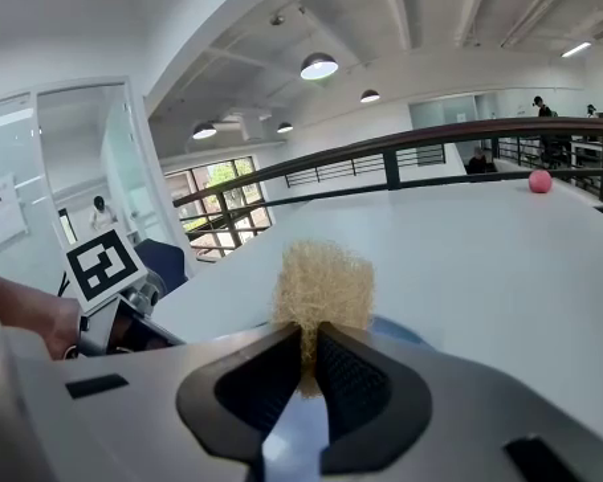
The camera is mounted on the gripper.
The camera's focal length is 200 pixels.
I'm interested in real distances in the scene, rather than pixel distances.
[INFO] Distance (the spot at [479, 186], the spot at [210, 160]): 6.23 m
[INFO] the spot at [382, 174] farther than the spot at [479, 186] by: 5.14 m
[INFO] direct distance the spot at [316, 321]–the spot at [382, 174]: 6.48 m
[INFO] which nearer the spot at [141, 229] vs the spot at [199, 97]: the spot at [141, 229]
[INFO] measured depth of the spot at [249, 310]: 0.34 m
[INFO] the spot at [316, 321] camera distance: 0.11 m
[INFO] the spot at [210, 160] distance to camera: 5.35 m
